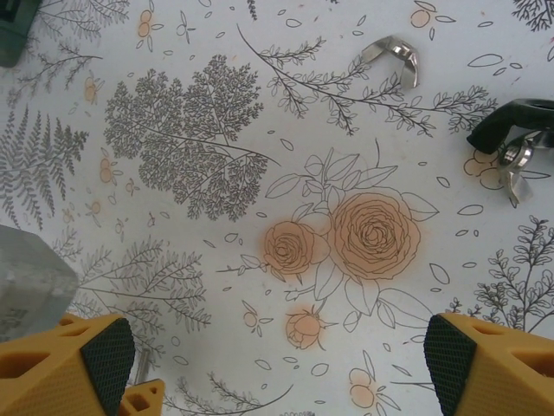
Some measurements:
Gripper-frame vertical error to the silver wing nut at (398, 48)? 2.7 inches up
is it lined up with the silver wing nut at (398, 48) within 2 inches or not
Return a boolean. false
